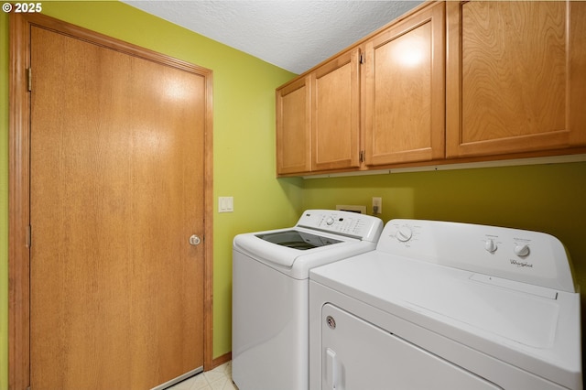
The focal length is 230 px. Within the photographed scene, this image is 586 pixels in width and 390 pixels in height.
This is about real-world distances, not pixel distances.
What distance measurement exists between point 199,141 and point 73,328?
1.29 m

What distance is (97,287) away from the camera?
4.24ft

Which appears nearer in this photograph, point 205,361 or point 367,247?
point 367,247

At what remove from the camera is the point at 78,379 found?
48.9 inches

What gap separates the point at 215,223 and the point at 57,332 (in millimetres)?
983

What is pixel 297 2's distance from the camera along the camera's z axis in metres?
1.29

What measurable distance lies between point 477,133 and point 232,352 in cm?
200

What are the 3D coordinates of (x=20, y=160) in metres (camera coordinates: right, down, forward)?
(-1.31, -0.17, 1.08)

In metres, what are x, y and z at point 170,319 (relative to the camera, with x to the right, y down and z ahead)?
(-0.83, 0.84, 1.52)

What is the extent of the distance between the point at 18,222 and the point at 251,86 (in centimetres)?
162

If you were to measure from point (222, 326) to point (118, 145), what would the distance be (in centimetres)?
146

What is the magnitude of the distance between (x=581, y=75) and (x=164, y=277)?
2.16 metres

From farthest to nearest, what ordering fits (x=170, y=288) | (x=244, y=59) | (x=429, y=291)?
(x=244, y=59) > (x=170, y=288) > (x=429, y=291)

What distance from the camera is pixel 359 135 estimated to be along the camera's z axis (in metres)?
1.35

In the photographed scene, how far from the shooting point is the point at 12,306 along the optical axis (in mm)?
1081

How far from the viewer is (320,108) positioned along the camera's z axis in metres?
1.59

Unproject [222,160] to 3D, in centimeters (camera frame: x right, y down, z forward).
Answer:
(-54, -26, 173)

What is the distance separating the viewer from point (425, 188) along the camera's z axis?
4.68 feet

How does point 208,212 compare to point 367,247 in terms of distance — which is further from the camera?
point 208,212

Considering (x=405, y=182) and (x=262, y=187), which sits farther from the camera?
(x=262, y=187)

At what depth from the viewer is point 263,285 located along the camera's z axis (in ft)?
3.90

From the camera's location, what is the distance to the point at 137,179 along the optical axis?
1.40 metres

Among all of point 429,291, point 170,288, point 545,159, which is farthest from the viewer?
point 170,288
